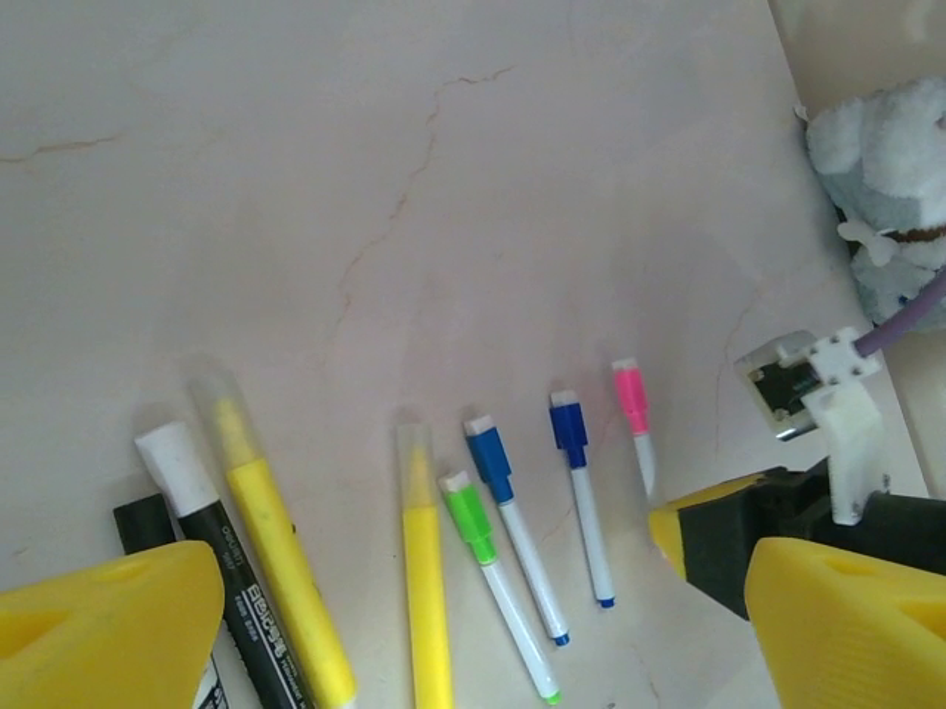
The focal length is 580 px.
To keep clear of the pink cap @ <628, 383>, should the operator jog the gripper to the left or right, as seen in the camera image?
left
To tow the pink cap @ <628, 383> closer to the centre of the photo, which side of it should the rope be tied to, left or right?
left
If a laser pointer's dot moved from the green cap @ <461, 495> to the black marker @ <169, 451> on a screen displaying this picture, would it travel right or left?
left
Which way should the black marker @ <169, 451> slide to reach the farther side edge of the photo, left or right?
right
